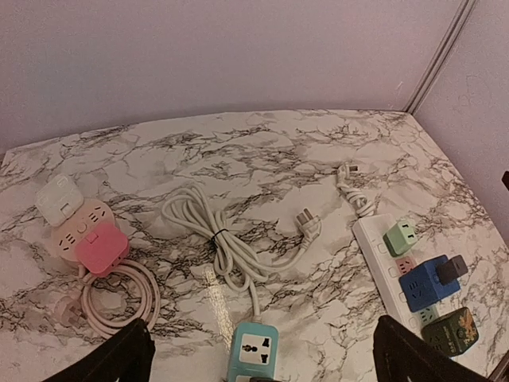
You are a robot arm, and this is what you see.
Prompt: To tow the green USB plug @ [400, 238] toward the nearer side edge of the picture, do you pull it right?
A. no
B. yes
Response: B

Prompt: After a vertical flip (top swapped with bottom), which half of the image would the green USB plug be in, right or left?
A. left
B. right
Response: B

